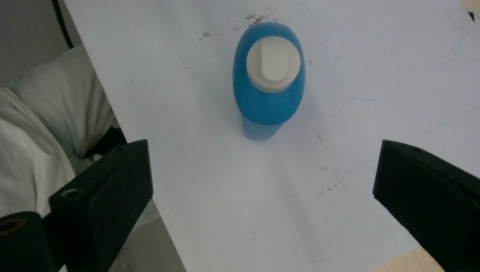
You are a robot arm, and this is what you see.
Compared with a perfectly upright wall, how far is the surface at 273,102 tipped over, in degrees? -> 42 degrees
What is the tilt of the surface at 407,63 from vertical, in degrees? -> 90 degrees
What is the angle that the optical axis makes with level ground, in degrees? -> 86 degrees
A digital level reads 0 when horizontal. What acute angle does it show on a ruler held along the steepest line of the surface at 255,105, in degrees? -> 49 degrees
